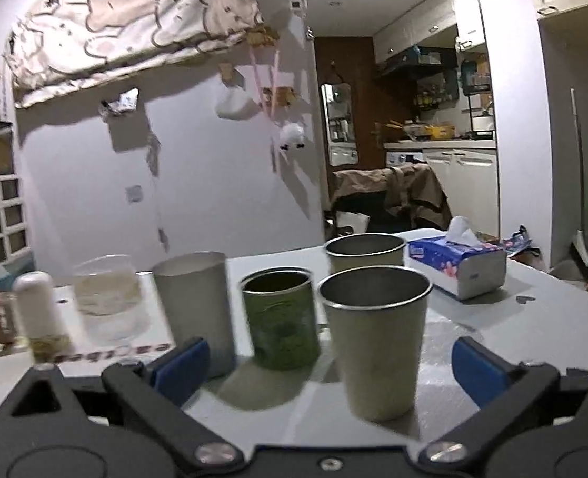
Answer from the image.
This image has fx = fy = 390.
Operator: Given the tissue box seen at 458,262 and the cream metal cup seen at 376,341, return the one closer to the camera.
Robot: the cream metal cup
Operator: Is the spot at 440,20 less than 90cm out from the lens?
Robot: no
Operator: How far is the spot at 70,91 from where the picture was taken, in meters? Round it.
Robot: 1.13m
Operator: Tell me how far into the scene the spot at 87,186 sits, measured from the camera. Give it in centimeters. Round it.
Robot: 124cm
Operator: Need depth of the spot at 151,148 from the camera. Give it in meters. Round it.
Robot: 1.26m
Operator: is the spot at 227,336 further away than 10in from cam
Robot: yes
